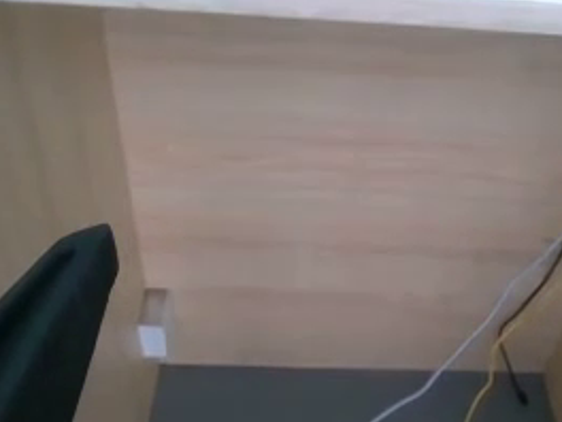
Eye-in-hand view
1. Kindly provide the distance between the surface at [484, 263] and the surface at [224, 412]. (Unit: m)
About 0.523 m.
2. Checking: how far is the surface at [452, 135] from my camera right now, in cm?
About 97.3 cm.
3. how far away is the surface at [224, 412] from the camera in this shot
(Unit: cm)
About 123.2 cm.
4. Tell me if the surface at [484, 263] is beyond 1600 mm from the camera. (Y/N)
N.
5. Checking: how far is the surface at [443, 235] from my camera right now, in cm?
About 109.0 cm.
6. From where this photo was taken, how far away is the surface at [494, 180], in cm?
About 101.9 cm.
